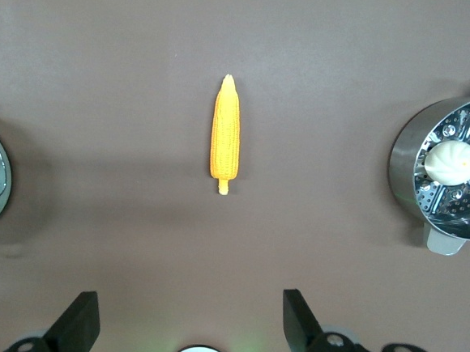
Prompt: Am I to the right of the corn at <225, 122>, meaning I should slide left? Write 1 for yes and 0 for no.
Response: 0

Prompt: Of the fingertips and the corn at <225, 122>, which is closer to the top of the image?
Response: the corn at <225, 122>

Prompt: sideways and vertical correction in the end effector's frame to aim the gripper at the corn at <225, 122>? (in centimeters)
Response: 3.6 to the right, 11.4 up

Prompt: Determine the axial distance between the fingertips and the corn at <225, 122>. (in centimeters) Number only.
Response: 38.1

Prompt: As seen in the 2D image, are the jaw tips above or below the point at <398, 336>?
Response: above

